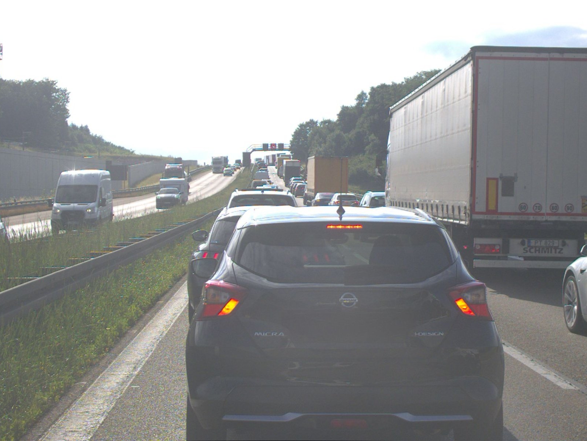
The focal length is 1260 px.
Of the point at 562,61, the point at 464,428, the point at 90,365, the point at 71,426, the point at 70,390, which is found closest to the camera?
the point at 464,428

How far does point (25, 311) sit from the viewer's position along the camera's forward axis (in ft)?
35.7

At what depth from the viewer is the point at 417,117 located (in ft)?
102

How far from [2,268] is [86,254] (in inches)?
128

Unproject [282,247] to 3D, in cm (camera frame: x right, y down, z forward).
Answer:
(-6, 14, 663)

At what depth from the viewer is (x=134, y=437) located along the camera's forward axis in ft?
26.1

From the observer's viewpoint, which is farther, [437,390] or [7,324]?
[7,324]

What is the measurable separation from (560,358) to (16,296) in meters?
5.17

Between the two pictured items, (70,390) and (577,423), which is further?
(70,390)

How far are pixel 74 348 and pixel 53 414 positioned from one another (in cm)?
241

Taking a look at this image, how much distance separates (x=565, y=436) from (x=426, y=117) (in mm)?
21478

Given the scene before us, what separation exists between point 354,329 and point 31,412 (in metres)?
2.94

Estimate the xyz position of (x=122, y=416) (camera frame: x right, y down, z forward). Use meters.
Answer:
(-1.20, 1.36, 8.80)

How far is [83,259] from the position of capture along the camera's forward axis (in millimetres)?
16403

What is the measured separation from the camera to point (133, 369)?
1112cm

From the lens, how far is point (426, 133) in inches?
1137

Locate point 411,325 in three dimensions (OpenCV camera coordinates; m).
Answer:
(0.59, 0.52, 6.30)

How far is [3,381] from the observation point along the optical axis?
8.25 metres

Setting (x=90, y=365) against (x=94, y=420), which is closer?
(x=94, y=420)

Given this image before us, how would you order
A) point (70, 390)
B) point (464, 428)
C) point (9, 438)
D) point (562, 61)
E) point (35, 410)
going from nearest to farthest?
point (464, 428)
point (9, 438)
point (35, 410)
point (70, 390)
point (562, 61)

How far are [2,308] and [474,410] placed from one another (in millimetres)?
4625

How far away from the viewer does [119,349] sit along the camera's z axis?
1266 centimetres

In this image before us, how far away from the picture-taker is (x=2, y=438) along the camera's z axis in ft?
24.7
